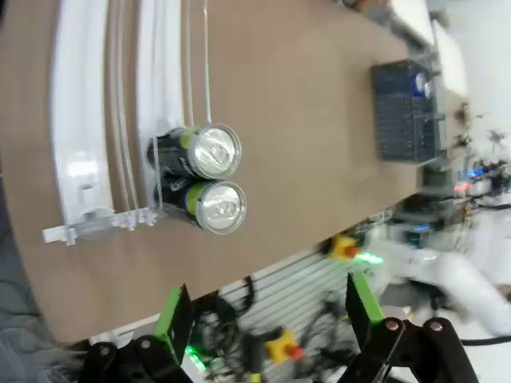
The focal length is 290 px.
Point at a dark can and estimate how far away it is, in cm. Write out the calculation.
Pixel: (206, 152)
Endpoints: (199, 128), (199, 177)
Size in pixels = 177 − 128 = 49 px
Actual size ≈ 4.8 cm
Distance = focal length × actual size ÷ size in pixels = 290 × 4.8 ÷ 49 = 28.4 cm
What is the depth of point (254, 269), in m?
0.522
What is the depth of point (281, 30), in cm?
50.5
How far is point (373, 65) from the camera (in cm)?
73.5
